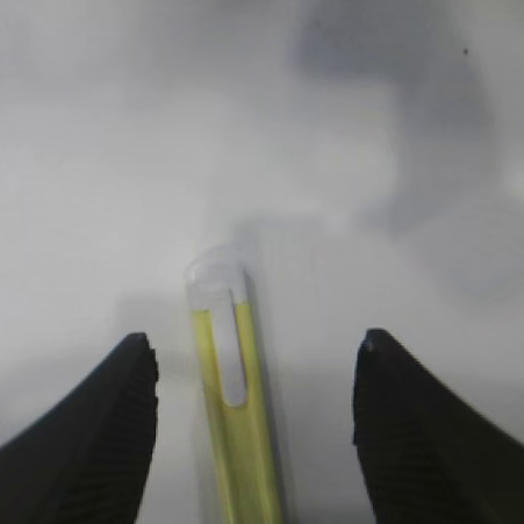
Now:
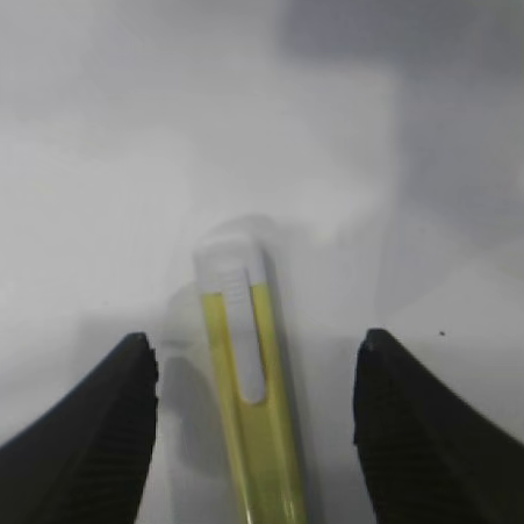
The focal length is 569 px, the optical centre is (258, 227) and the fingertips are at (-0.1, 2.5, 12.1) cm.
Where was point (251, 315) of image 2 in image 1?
[234, 330]
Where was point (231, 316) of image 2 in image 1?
[217, 330]
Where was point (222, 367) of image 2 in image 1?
[208, 375]
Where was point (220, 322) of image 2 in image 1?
[206, 336]
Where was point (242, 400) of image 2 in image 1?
[225, 404]
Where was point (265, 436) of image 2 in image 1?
[245, 437]
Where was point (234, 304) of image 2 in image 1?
[219, 320]
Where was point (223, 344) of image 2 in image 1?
[209, 355]
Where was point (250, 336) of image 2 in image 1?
[233, 348]
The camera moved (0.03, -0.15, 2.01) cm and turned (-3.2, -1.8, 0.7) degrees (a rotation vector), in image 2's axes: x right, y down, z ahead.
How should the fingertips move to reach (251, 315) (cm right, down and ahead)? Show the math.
Match in image 1: (234, 330)
Lens distortion: small
With the camera's turn undone = (234, 330) rotated by (3.2, 1.8, -0.7) degrees = (253, 298)
Shift in y = 298 − 315 = -17 px
Pixels from centre = 298 − 227 = 71 px
Depth = (focal length × move down − pixels from centre × move ahead) ÷ shift = (569 × (-0.15) − 71 × 2.01) ÷ (-17) = (-85.35 − 142.71) ÷ (-17) = -228.06 ÷ (-17) = 13.4 cm
Right of the camera = (x − centre x) × depth ÷ focal length = (251 − 258) × 13.4 ÷ 569 = -0.2 cm
Down from the camera = (y − centre y) × depth ÷ focal length = (315 − 227) × 13.4 ÷ 569 = 2.1 cm
From the fingertips = (right, down, depth) − fingertips = (-0.2, 2.1, 13.4) − (-0.1, 2.5, 12.1) = (-0.1, -0.4, 1.3) cm
Between the fingers? maybe
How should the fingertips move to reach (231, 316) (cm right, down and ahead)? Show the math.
Match in image 1: (217, 330)
Lens distortion: small
With the camera's turn undone = (217, 330) rotated by (3.2, 1.8, -0.7) degrees = (236, 298)
Shift in y = 298 − 316 = -18 px
Pixels from centre = 298 − 227 = 71 px
Depth = (focal length × move down − pixels from centre × move ahead) ÷ shift = (569 × (-0.15) − 71 × 2.01) ÷ (-18) = (-85.35 − 142.71) ÷ (-18) = -228.06 ÷ (-18) = 12.7 cm
Right of the camera = (x − centre x) × depth ÷ focal length = (231 − 258) × 12.7 ÷ 569 = -0.6 cm
Down from the camera = (y − centre y) × depth ÷ focal length = (316 − 227) × 12.7 ÷ 569 = 2.0 cm
From the fingertips = (right, down, depth) − fingertips = (-0.6, 2.0, 12.7) − (-0.1, 2.5, 12.1) = (-0.5, -0.5, 0.6) cm
Between the fingers? maybe
